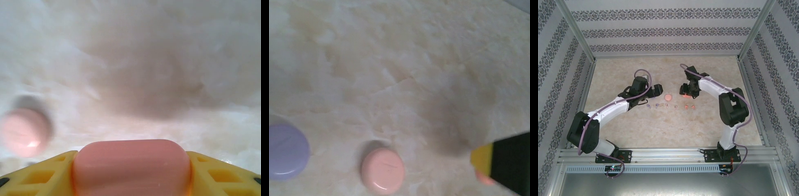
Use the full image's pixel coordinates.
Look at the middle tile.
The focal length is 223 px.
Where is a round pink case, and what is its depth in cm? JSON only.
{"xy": [383, 170], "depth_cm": 23.0}
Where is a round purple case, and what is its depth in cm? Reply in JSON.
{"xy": [280, 151], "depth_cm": 18.5}
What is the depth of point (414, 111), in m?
0.298
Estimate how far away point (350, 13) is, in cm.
28.4
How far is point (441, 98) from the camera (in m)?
0.331
